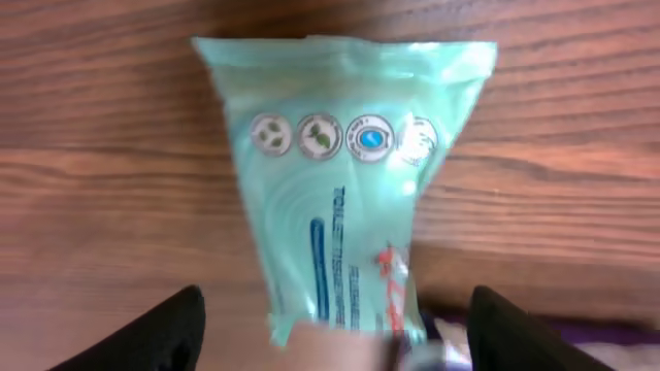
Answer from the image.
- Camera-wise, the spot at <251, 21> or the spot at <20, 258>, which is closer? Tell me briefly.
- the spot at <251, 21>
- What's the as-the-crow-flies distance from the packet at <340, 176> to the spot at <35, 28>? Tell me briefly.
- Somewhere around 0.126 meters.
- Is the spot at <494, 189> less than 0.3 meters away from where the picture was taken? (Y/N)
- Y
